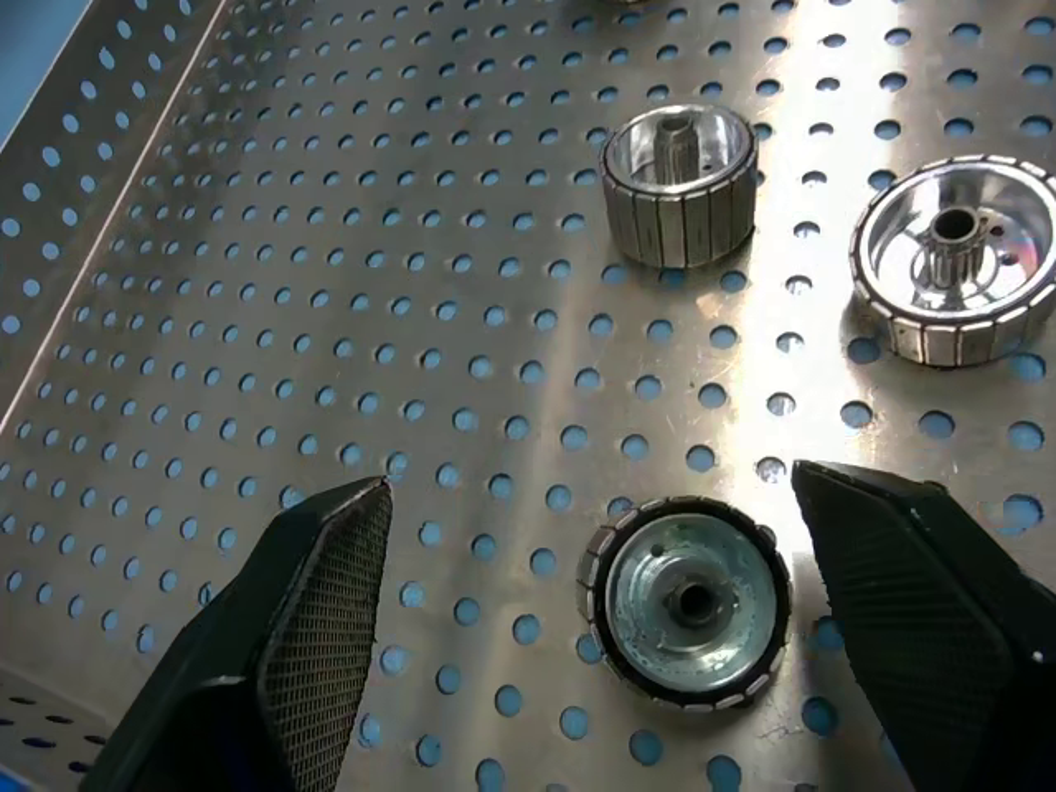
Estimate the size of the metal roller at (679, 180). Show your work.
Real span ≈ 4.0 cm
Endpoints: (679, 106), (679, 266)
Span in the image = 266 - 106 = 160 px
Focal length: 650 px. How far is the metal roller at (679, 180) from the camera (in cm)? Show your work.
Distance from the camera = focal length · real span / span in the image = 650 · 4.0 / 160 = 16.2 cm
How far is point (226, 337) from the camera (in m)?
0.224
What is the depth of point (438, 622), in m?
0.155
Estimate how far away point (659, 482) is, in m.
0.152
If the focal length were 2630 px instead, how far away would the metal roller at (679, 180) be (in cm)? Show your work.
Distance from the camera = focal length · real span / span in the image = 2630 · 4.0 / 160 = 65.8 cm
